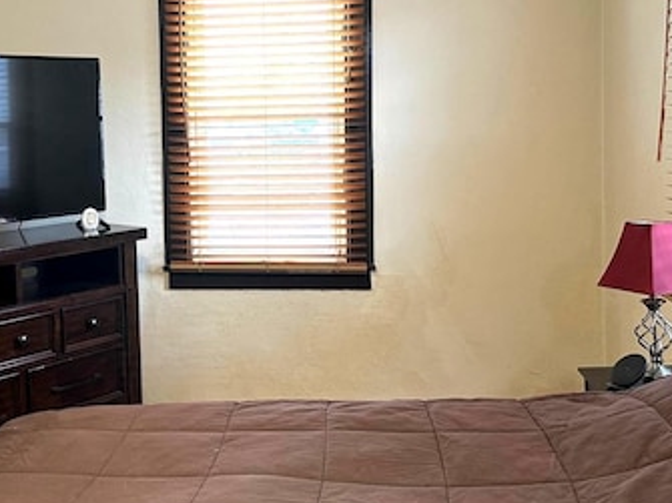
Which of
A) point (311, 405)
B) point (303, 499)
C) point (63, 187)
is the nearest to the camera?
point (303, 499)

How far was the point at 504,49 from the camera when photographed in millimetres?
3563

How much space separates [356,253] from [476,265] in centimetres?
50

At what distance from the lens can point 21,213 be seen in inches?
127

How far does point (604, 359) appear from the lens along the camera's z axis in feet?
12.1

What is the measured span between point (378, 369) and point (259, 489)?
201cm

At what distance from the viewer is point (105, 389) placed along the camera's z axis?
331cm

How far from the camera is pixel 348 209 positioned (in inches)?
143

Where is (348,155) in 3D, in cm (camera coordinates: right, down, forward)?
(5, -40, 359)

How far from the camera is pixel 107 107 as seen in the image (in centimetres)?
359

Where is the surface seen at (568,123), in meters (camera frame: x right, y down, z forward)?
(0.93, -0.53, 3.61)

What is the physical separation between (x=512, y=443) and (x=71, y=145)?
214cm

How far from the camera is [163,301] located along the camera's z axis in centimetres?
372

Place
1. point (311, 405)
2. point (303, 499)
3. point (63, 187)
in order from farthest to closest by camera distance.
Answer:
1. point (63, 187)
2. point (311, 405)
3. point (303, 499)

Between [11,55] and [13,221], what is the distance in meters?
0.72

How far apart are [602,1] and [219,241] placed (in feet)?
6.00

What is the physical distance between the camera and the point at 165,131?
358 cm

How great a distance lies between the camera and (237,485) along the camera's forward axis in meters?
1.79

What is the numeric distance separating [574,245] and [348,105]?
1082 mm

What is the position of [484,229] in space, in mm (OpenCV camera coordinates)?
(601, -97, 3668)

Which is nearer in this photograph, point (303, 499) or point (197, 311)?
point (303, 499)

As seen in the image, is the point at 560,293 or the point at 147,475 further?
the point at 560,293
